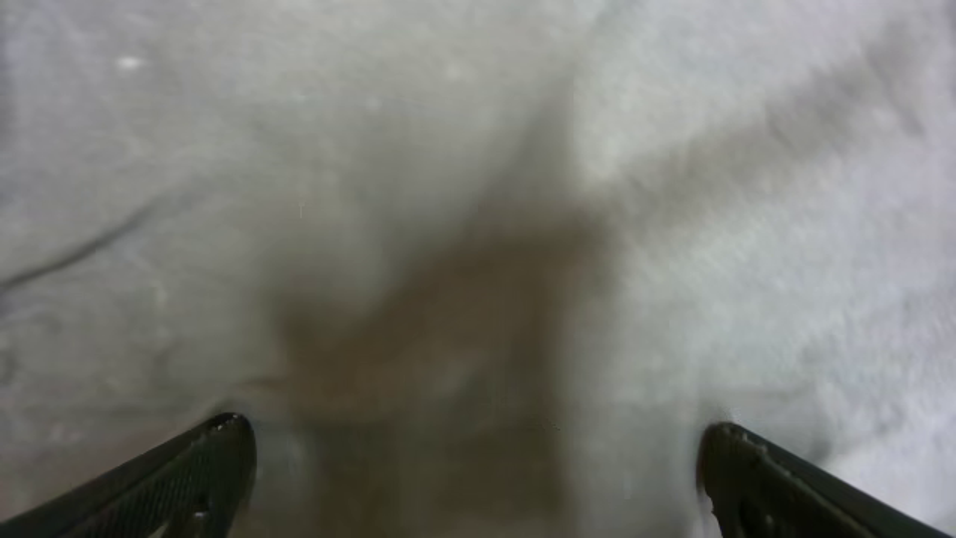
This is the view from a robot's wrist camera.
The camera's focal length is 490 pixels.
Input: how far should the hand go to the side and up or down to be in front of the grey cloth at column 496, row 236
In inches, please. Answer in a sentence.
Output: I'd say 0.2 inches right and 1.4 inches up.
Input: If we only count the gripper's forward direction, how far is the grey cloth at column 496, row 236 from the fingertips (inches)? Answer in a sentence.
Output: That'd be 0.8 inches.
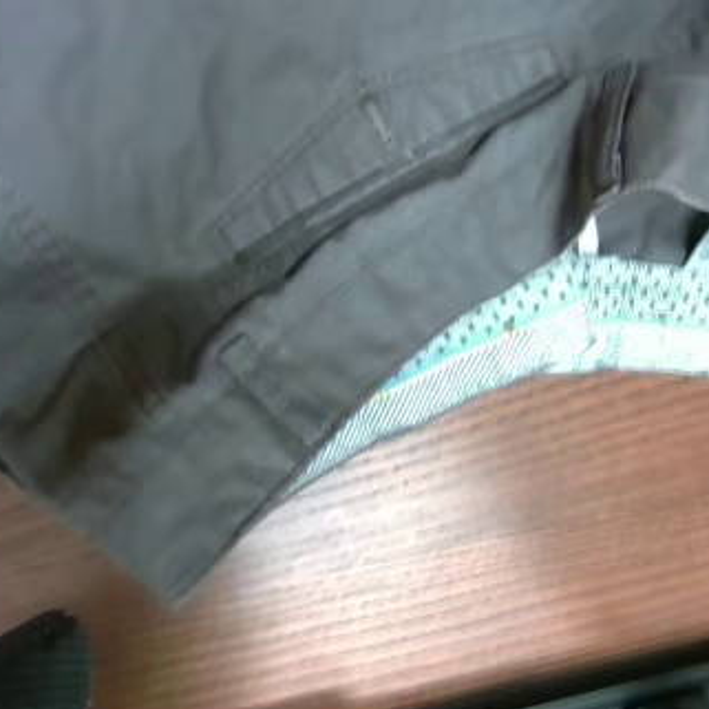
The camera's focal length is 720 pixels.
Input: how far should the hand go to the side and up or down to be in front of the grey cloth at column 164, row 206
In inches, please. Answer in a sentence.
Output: I'd say 3.5 inches left and 1.0 inches up.
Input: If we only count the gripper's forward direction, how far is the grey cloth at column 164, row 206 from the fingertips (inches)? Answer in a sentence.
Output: That'd be 6.9 inches.
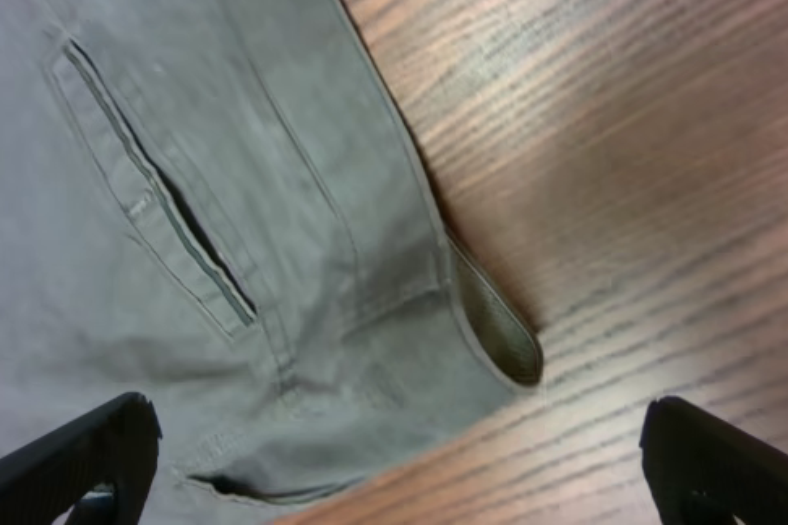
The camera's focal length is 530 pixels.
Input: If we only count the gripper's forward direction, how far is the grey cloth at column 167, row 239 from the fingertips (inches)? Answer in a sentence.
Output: That'd be 5.3 inches.
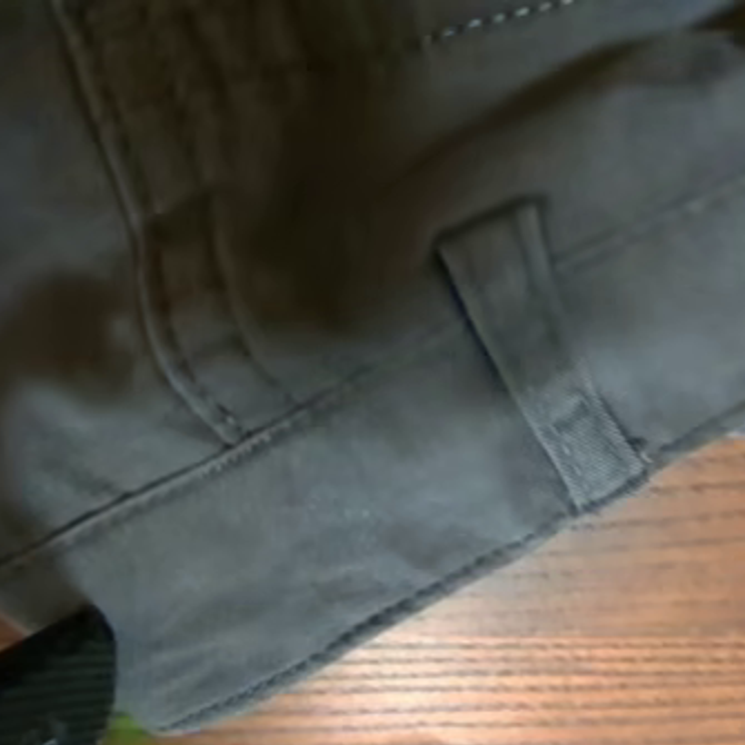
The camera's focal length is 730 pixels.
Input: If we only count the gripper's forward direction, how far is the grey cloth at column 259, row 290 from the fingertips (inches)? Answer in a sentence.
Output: That'd be 1.2 inches.
